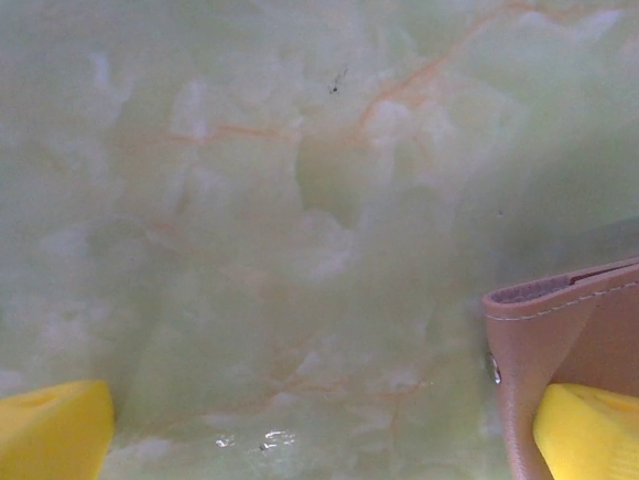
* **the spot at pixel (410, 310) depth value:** 9.5 cm.
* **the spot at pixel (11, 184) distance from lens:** 9.0 cm.
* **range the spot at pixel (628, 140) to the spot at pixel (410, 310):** 6.0 cm.
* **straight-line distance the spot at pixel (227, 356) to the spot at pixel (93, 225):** 4.0 cm.
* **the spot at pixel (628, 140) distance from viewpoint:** 9.3 cm.
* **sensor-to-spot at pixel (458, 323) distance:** 9.6 cm.
